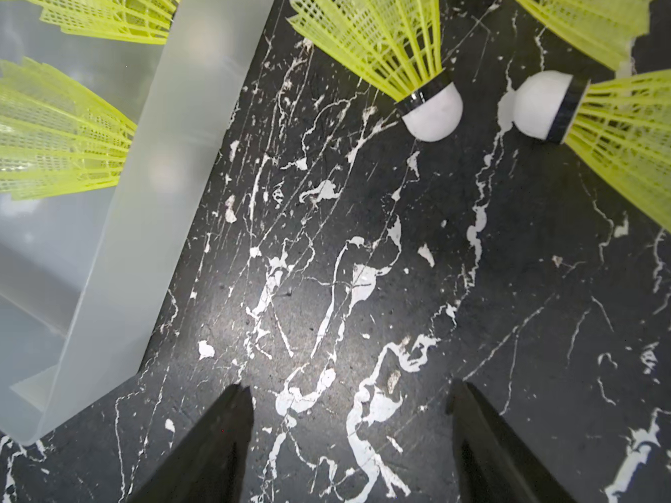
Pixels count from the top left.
1. The frosted translucent plastic storage box at x=26, y=288 is on the left or the right of the end effector?
Left.
2. How far forward until the jaws are level with the frosted translucent plastic storage box at x=26, y=288? I need it in centimeters.
10.4 centimeters.
3. How far does the arm still need to advance before the fingertips are even with the neon yellow-green plastic shuttlecock at x=52, y=138? I need it in centimeters.
8.3 centimeters.
4. what's the side-to-side gap from the fingers to the neon yellow-green plastic shuttlecock at x=52, y=138
I need it in centimeters.
Left by 13.3 centimeters.
5. What vertical offset, in the gripper frame, lies between the neon yellow-green plastic shuttlecock at x=52, y=138 and the gripper's approach axis? I need it in centimeters.
Up by 4.7 centimeters.
